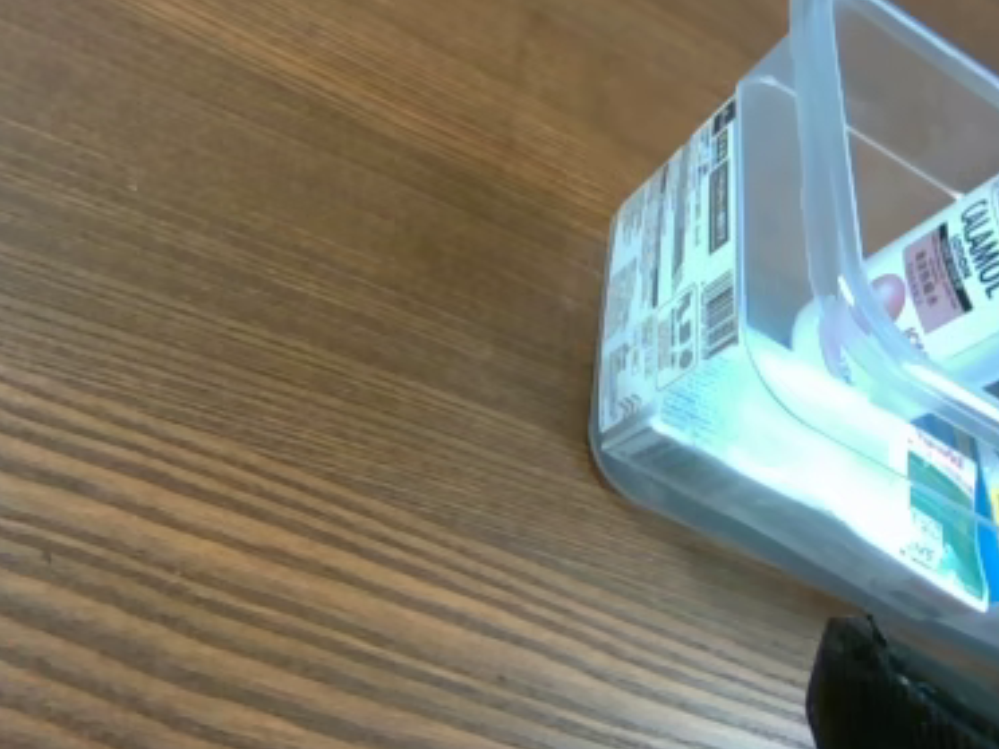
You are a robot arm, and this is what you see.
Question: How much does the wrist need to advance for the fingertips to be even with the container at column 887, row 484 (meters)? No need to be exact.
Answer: approx. 0.13 m

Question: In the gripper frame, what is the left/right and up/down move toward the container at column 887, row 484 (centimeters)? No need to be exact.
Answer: 14 cm to the right, 7 cm down

